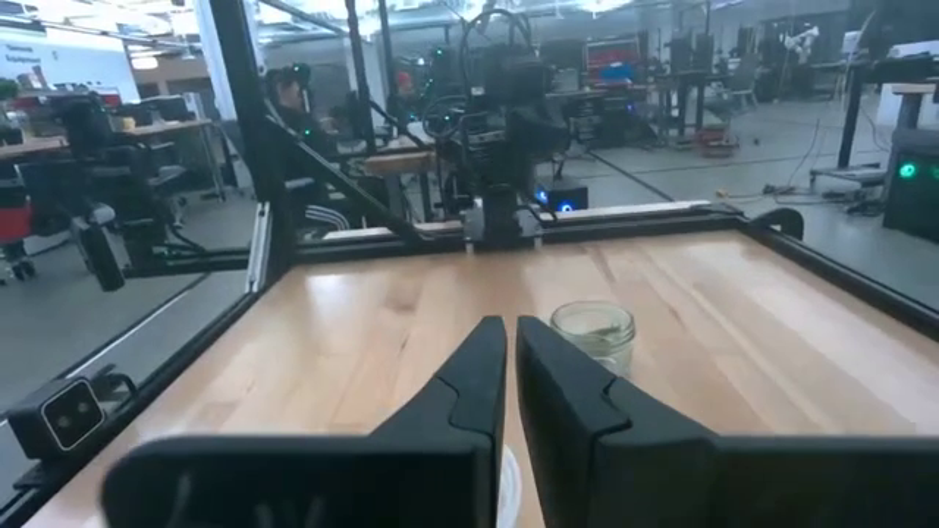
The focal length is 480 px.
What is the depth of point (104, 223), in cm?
75.0
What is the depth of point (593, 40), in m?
4.801
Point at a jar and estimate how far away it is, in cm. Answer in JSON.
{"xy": [594, 324], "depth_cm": 42.3}
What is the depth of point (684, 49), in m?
4.667
